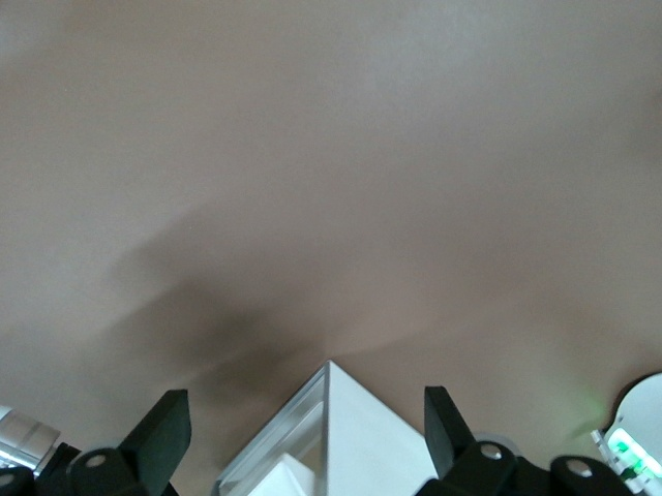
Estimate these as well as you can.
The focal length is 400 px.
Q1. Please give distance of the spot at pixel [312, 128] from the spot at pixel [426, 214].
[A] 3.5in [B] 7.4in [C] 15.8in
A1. B

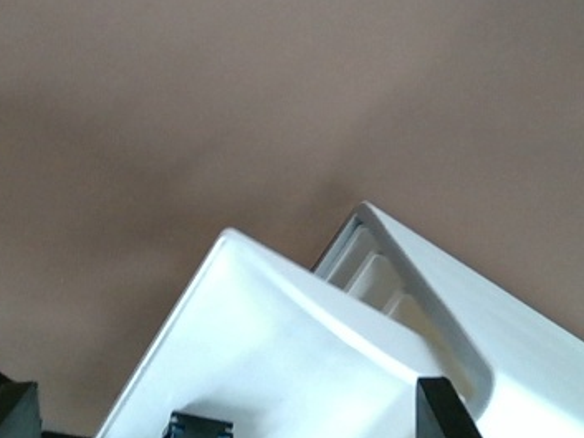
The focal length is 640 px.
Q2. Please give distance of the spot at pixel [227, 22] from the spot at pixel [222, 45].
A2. 0.7in.

